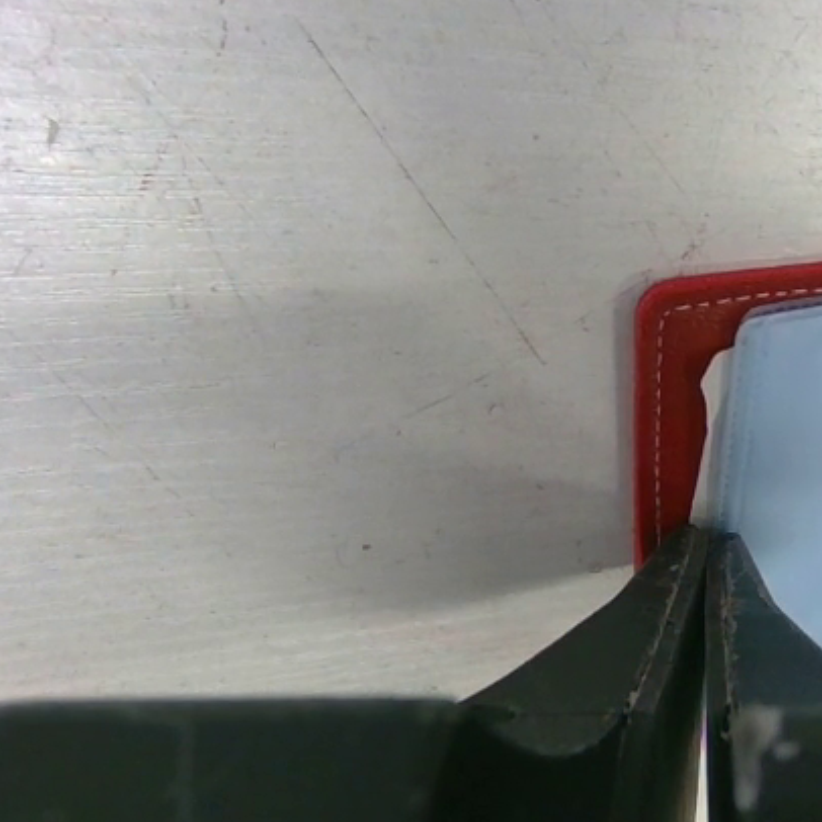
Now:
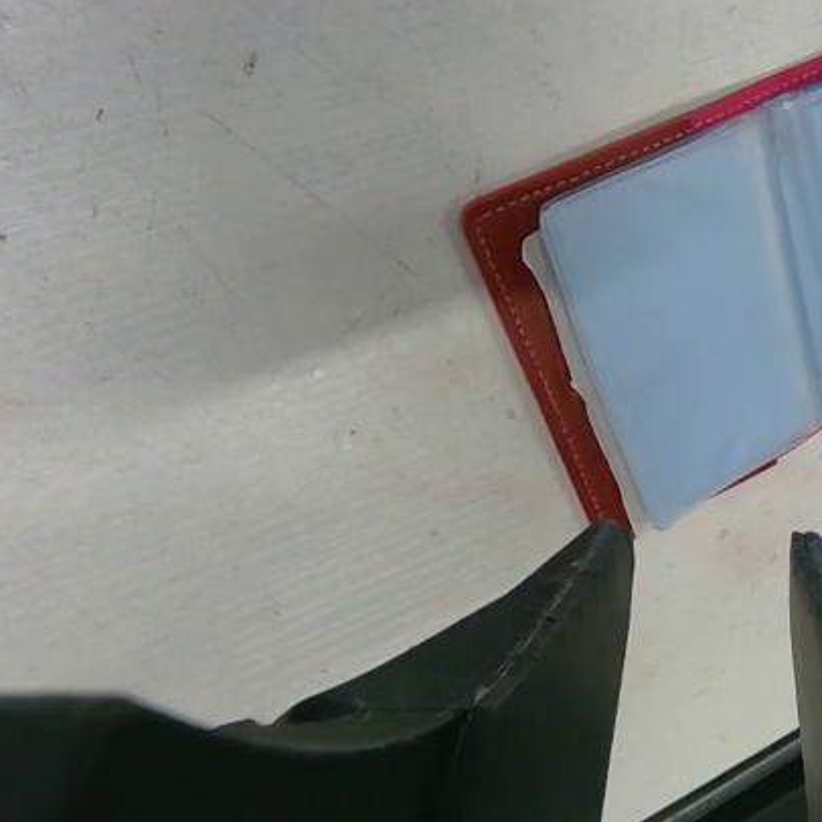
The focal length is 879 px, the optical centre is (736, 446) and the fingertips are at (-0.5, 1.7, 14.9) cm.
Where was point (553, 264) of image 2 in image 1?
[731, 402]
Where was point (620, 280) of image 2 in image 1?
[801, 464]
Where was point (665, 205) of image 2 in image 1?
out of view
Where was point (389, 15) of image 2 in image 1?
out of view
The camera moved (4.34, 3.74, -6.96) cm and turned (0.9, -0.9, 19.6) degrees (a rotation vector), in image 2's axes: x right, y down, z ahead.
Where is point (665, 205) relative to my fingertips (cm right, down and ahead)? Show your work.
In image 1: out of view, so can't triangulate
Depth by eye ≈ 20.7 cm
Right of the camera = (x − centre x) × depth / focal length = (665 − 736) × 20.7 / 879 = -1.7 cm
Down from the camera = (y − centre y) × depth / focal length = (205 − 446) × 20.7 / 879 = -5.7 cm
Offset = (right, down, depth) − fingertips = (-1.7, -5.7, 20.7) − (-0.5, 1.7, 14.9) = (-1.2, -7.4, 5.8) cm
If I closed now, would that point be between the fingertips? no
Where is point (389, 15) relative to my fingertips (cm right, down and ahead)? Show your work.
In image 1: out of view, so can't triangulate
Depth by eye ≈ 16.8 cm
Right of the camera = (x − centre x) × depth / focal length = (389 − 736) × 16.8 / 879 = -6.6 cm
Down from the camera = (y − centre y) × depth / focal length = (15 − 446) × 16.8 / 879 = -8.2 cm
Offset = (right, down, depth) − fingertips = (-6.6, -8.2, 16.8) − (-0.5, 1.7, 14.9) = (-6.1, -9.9, 1.9) cm
If I closed now, would that point be between the fingertips? no
